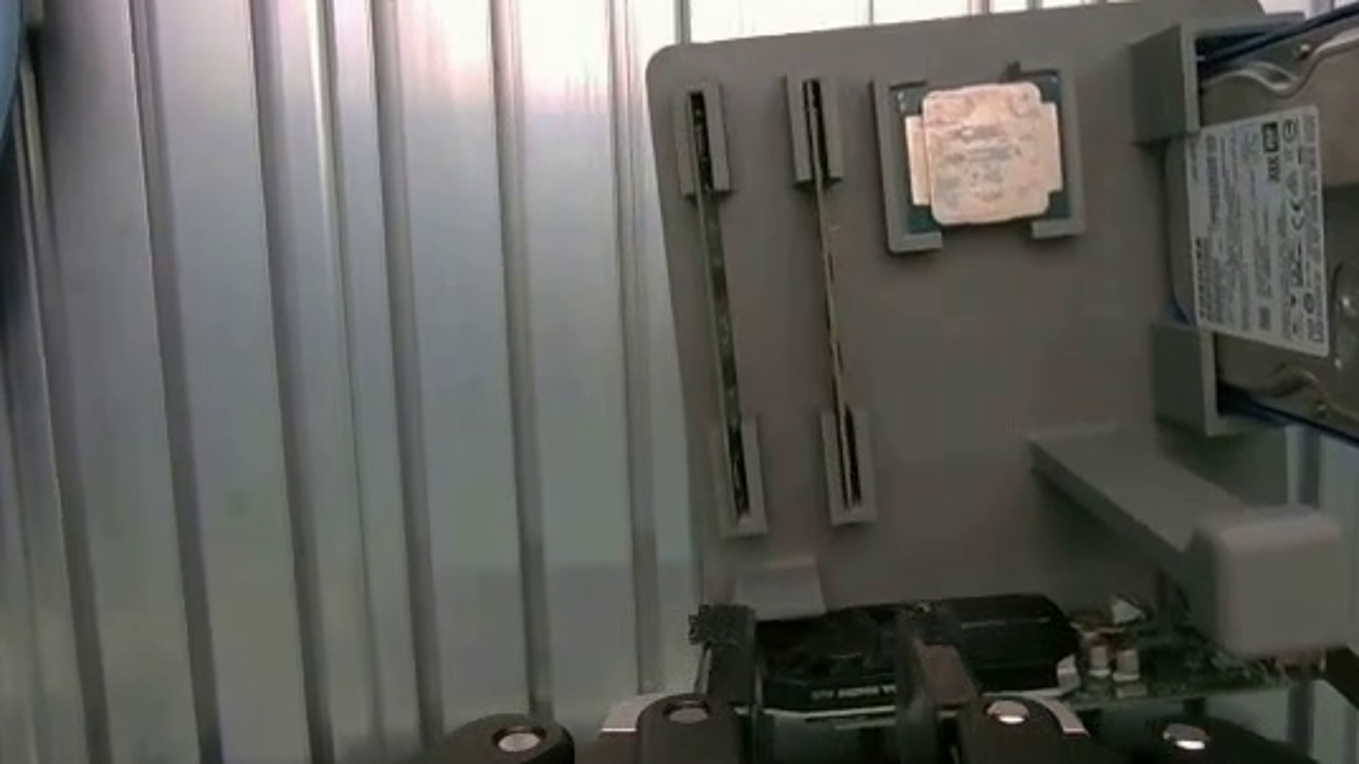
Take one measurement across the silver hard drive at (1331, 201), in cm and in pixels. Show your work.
Real size ≈ 9.9 cm
Edge pixels: (1329, 23), (1335, 428)
Apparent size = √((1335 - 1329)² + (428 - 23)²) = 405 px
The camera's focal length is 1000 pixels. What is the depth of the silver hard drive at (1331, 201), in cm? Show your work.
Depth = focal length · real size / apparent size = 1000 · 9.9 / 405 = 24.4 cm
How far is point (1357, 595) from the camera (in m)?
0.36
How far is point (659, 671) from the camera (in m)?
0.35
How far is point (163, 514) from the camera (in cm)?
34.5
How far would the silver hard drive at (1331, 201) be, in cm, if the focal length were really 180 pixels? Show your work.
Depth = focal length · real size / apparent size = 180 · 9.9 / 405 = 4.4 cm
